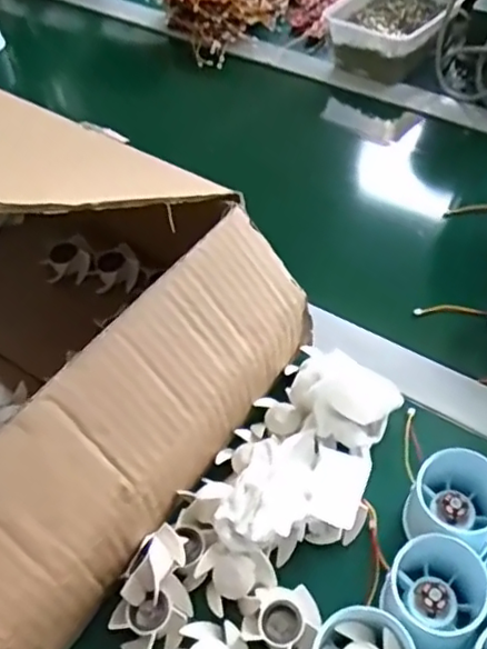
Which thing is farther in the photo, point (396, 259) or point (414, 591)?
point (396, 259)

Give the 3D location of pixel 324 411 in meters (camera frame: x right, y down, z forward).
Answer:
(0.053, 0.057, 0.433)

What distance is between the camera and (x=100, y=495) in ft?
1.20

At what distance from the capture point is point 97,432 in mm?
367

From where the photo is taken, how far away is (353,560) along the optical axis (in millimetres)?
408

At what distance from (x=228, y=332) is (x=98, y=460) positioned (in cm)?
11.3

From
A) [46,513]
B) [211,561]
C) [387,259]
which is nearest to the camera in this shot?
[46,513]

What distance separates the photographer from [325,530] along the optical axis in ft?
1.33

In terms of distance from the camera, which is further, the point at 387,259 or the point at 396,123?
the point at 387,259

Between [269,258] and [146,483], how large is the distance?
0.17 metres

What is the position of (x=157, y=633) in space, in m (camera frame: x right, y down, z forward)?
(-0.048, 0.175, 0.385)

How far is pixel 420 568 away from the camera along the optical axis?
1.288ft

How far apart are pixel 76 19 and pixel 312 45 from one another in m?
0.50

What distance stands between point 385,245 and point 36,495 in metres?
2.16

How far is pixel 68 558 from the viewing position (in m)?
0.36

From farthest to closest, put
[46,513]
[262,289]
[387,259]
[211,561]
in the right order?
[387,259] > [262,289] > [211,561] > [46,513]

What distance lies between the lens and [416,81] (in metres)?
0.74

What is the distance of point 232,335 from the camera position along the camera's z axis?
16.71 inches

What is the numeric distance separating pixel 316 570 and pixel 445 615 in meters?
0.08

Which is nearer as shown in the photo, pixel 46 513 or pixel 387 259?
pixel 46 513

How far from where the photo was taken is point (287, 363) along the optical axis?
48.3cm

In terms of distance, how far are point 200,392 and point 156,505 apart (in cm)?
7.1

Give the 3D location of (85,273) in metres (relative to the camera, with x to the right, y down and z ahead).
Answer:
(-0.131, -0.042, 0.557)
